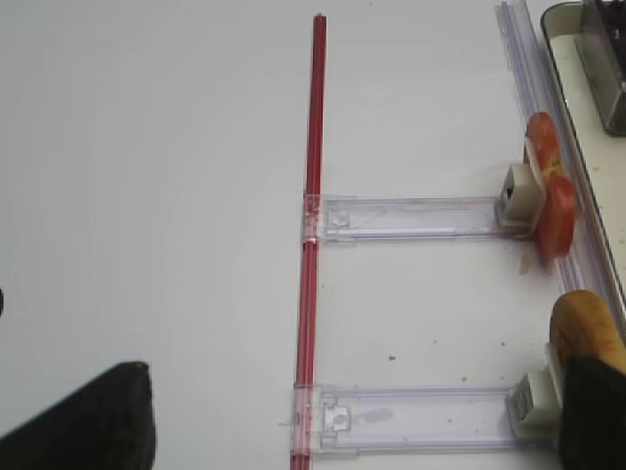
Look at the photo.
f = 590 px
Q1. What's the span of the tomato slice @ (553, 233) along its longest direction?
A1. approximately 4.7 centimeters

